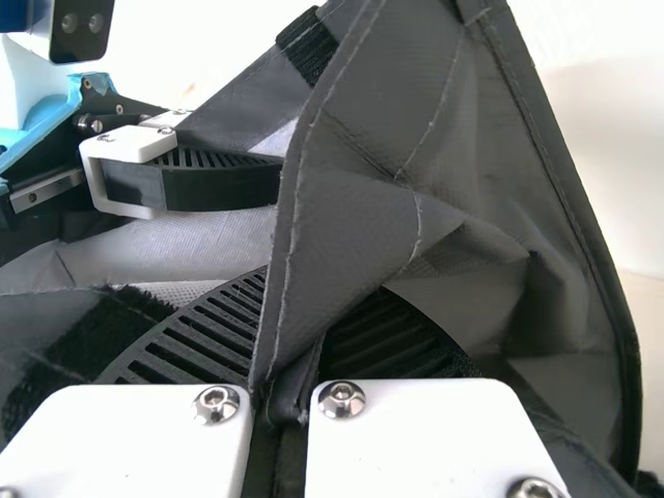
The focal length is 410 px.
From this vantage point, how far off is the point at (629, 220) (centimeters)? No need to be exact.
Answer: 32 cm
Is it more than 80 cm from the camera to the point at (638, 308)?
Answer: no
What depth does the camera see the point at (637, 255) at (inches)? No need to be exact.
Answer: 13 in
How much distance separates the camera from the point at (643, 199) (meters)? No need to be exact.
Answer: 0.31 m
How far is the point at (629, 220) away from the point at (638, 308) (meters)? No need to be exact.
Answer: 0.07 m
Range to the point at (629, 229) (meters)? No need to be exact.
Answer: 0.32 m
